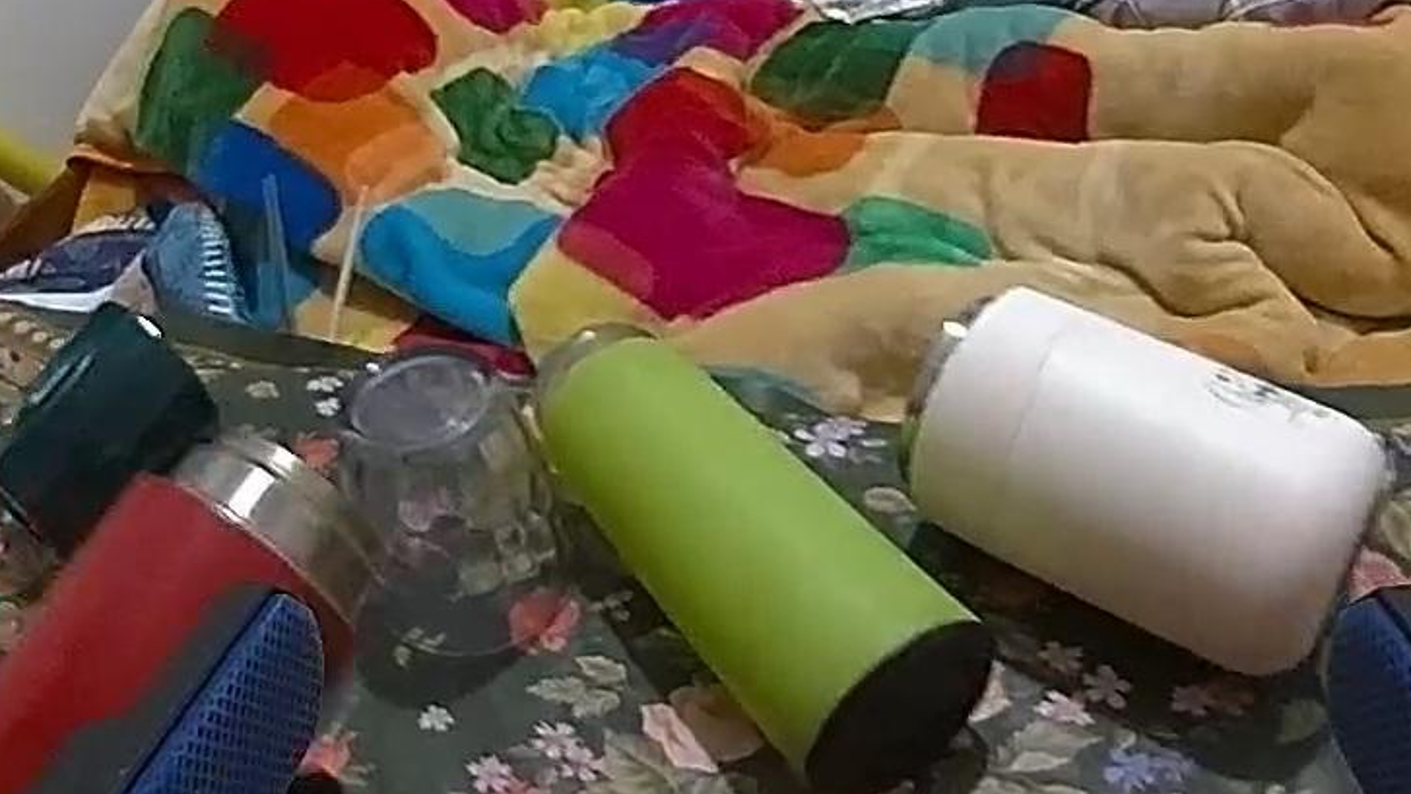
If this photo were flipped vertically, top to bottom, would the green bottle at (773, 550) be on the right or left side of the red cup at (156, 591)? right
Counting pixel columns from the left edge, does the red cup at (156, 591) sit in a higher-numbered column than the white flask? no
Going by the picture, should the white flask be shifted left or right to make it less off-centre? left
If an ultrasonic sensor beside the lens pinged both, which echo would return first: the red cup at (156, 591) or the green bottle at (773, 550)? the red cup
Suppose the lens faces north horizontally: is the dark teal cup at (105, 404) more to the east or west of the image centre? west
